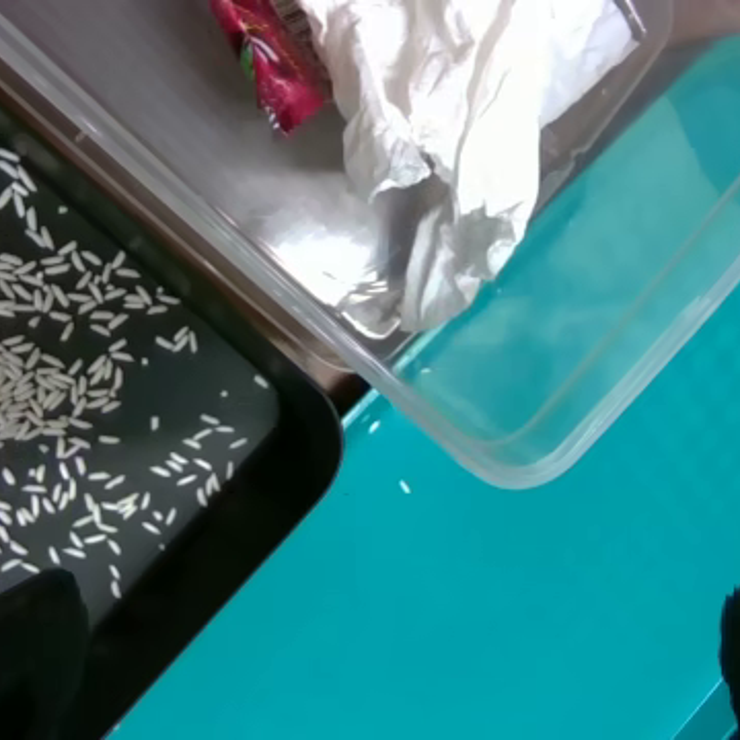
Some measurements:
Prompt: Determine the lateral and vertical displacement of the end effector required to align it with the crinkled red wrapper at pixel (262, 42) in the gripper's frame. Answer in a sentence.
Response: You'd go 34 millimeters left and 73 millimeters up.

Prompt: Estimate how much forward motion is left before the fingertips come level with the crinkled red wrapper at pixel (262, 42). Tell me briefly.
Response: Looks like 109 millimeters.

